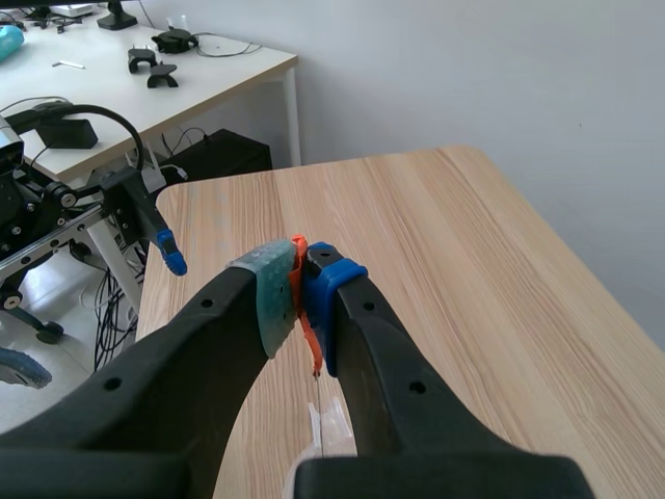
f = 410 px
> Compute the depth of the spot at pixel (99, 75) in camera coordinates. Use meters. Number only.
1.059
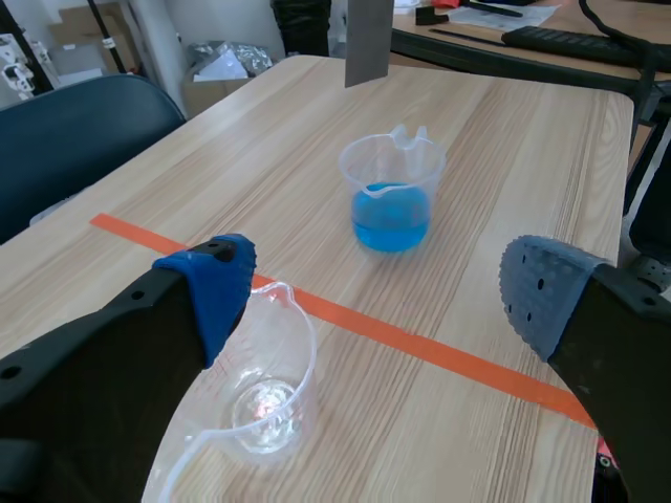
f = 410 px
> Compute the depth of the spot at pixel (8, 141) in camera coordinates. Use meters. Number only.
0.534
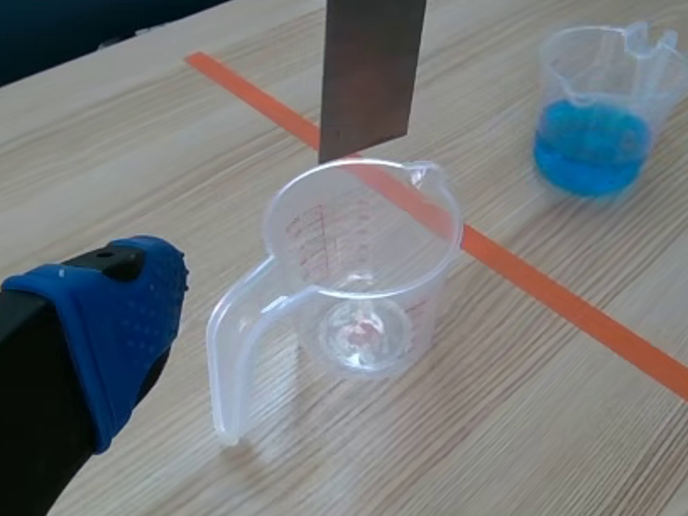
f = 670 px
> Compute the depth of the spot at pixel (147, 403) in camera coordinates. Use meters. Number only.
0.349
